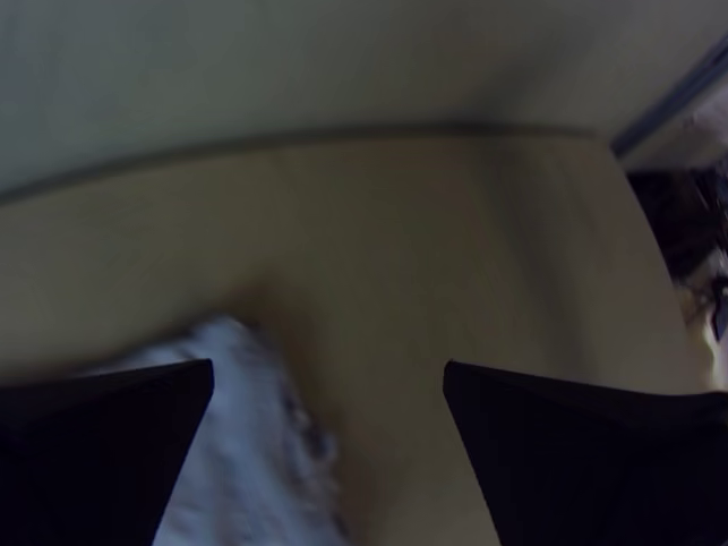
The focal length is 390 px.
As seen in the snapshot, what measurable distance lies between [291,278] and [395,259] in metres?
0.097

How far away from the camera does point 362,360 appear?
309mm

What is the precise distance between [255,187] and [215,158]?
4.9 cm

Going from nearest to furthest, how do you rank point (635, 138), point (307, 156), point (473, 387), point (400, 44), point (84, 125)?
point (473, 387) < point (84, 125) < point (400, 44) < point (307, 156) < point (635, 138)

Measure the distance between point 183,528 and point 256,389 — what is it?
0.371 feet

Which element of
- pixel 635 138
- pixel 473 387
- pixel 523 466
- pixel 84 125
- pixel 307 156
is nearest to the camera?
pixel 523 466

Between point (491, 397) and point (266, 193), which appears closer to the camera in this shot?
point (491, 397)

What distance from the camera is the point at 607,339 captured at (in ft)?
1.406

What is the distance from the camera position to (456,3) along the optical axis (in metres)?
0.268

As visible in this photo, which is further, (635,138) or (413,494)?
(635,138)

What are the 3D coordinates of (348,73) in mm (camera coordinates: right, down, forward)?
(-11, -177, 315)

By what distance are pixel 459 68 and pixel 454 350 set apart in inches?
10.91

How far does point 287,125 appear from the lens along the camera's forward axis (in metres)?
0.352

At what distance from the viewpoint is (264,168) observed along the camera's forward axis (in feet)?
1.121

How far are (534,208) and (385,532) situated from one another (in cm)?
39.7

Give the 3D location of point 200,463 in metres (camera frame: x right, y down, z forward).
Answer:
(-0.104, 0.126, 0.218)

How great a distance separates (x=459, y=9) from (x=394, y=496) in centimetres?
40.8

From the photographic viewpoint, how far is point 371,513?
0.869ft

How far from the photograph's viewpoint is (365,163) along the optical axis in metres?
0.385

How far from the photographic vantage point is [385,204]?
37.4cm

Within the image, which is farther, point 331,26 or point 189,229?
point 189,229

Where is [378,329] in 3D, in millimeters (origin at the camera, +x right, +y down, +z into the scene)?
(12, 47, 324)

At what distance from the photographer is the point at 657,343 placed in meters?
0.474
